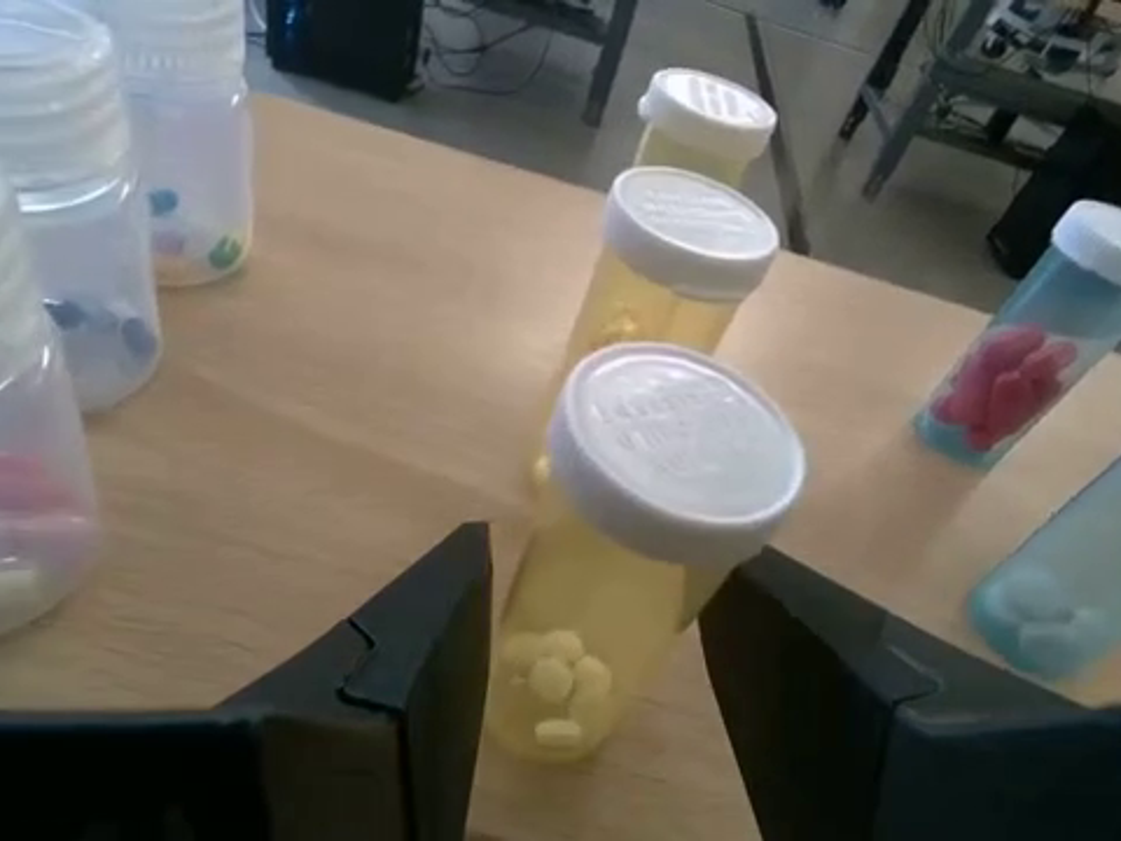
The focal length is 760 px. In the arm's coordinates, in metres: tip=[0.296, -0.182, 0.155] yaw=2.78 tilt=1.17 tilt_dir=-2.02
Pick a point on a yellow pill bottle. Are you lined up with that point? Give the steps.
Yellow pill bottle: pixel (634, 550)
Where the gripper would land if lowered straight down: (606, 550)
Error right in the picture ~ -0.008 m, ignoring height (the point only appears right of the landing spot because of the viewpoint)
Error up in the picture ~ -0.022 m
Picture right, in the arm's axes = (cos(yaw), sin(yaw)) = (cos(2.78), sin(2.78)) = (-0.935, 0.354)
Picture up, in the arm's axes = (-sin(yaw), cos(yaw)) = (-0.354, -0.935)
Move = error right * picture right + error up * picture up = -0.008 * (-0.935, 0.354) + (-0.022) * (-0.354, -0.935) = (0.015, 0.018) m
New position = tip + move = (0.296, -0.182) + (0.015, 0.018) = (0.311, -0.164) m
Distance to move = sqrt(0.015**2 + 0.018**2) = 0.023 m
Lined up (within 0.02 m)? 0.023 >= 0.02, so no
